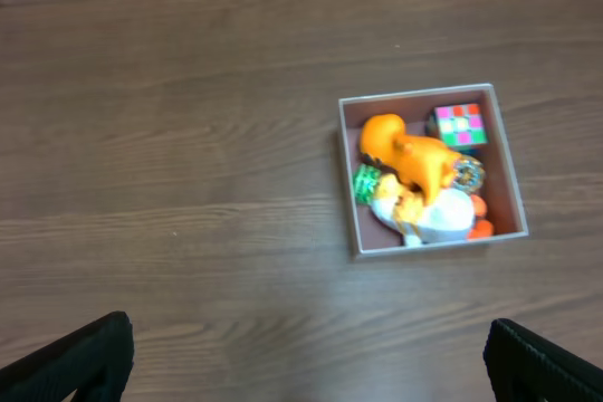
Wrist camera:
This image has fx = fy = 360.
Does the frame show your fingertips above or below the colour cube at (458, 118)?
The fingertips appear below the colour cube at (458, 118) in the frame.
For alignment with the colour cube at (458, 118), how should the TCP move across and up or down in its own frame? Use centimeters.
Go 19 cm to the right and 4 cm down.
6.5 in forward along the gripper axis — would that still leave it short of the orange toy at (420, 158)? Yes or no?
Yes
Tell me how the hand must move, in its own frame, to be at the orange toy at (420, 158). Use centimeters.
Using the gripper's own axes, the move from the fingertips to the orange toy at (420, 158) is 13 cm to the right, 7 cm down and 34 cm forward.
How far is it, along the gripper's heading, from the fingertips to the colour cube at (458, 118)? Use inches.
16 in from the fingertips.
